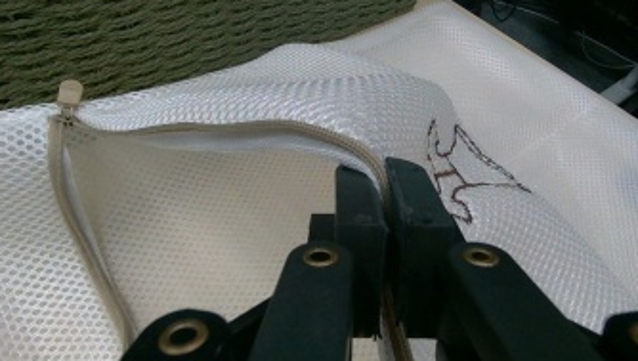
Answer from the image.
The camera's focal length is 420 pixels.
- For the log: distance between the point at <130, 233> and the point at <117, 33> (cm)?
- 12.0cm
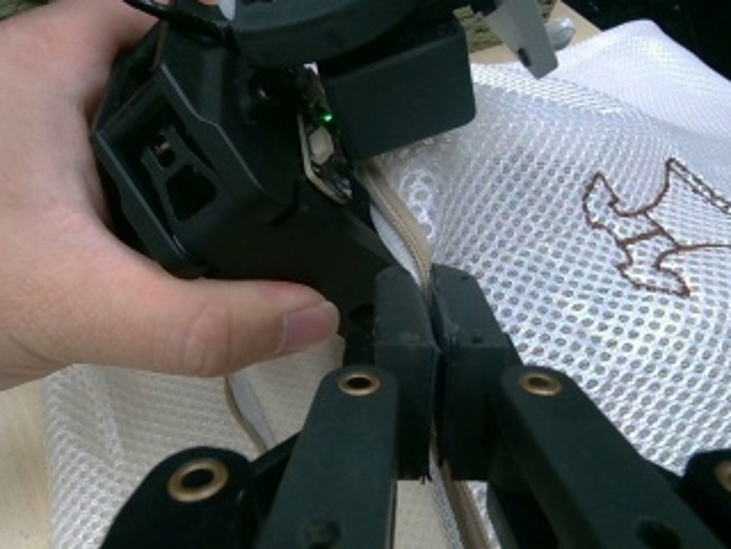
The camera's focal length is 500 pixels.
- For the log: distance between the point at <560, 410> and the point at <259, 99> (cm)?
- 6.9cm
